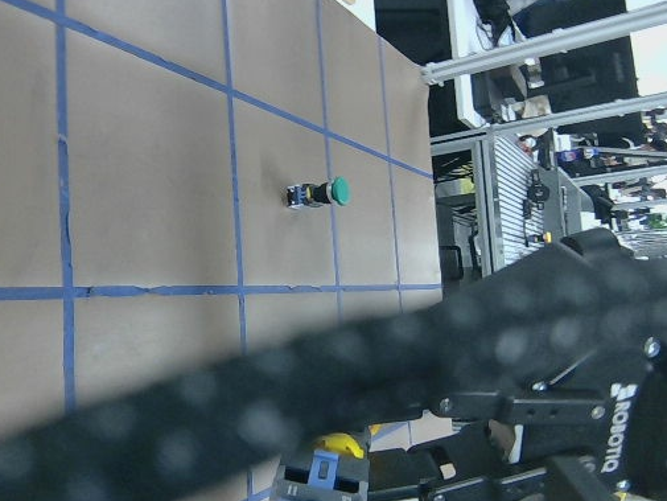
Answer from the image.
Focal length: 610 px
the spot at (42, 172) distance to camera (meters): 0.492
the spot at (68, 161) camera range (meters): 0.513
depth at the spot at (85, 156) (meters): 0.527
